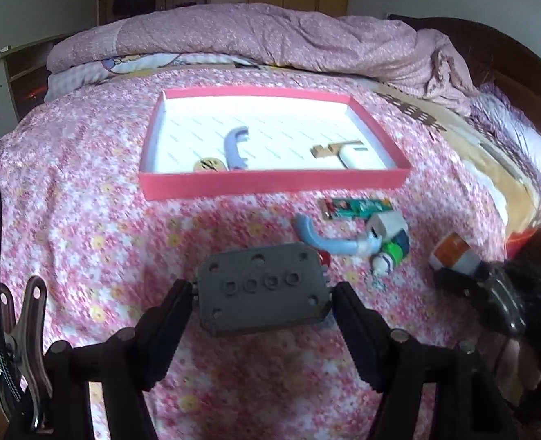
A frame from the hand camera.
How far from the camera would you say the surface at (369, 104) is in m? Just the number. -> 0.466
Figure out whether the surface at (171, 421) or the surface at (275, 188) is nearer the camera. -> surface at (171, 421)
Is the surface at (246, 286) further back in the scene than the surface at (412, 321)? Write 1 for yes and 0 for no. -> 0
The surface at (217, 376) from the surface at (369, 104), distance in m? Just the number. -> 0.538
